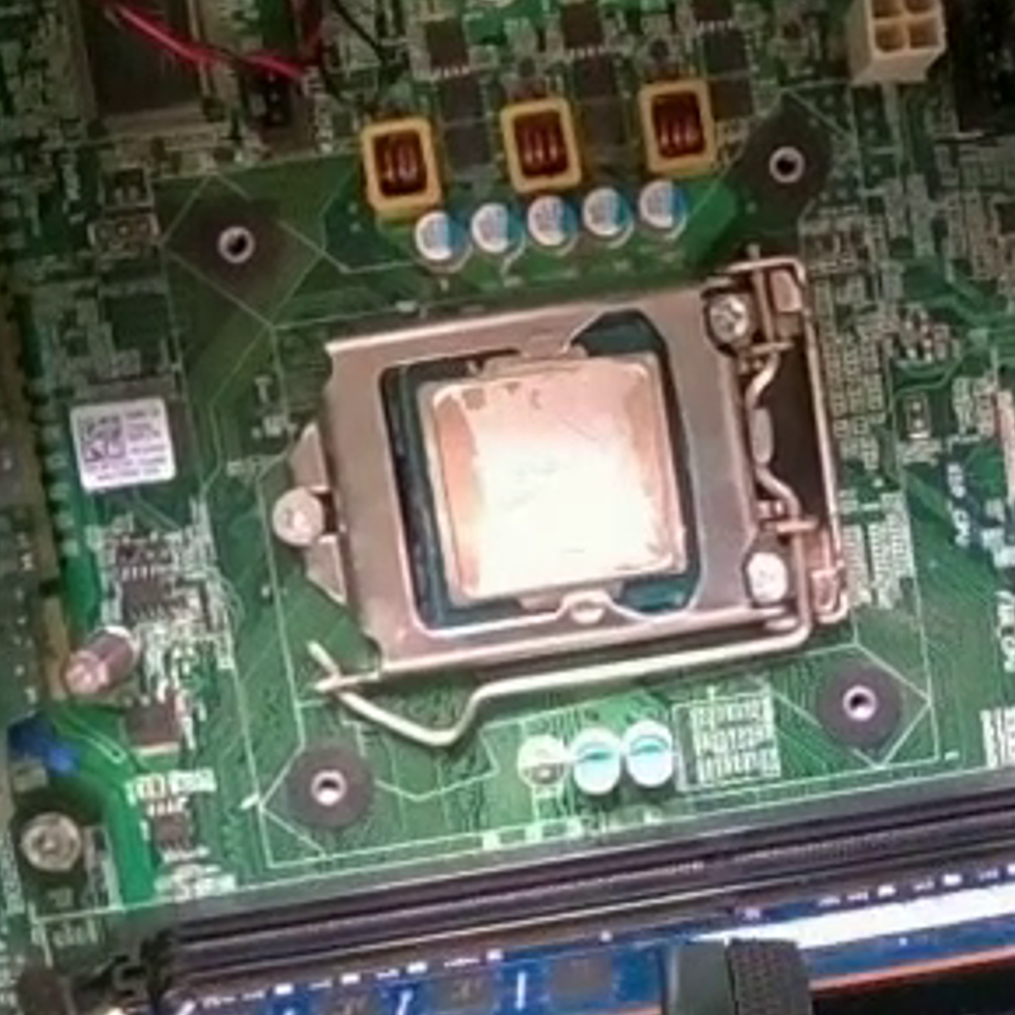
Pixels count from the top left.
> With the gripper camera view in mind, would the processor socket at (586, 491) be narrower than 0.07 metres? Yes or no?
Yes.
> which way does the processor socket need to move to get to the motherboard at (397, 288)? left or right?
Left.
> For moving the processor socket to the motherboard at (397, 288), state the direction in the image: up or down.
Up.
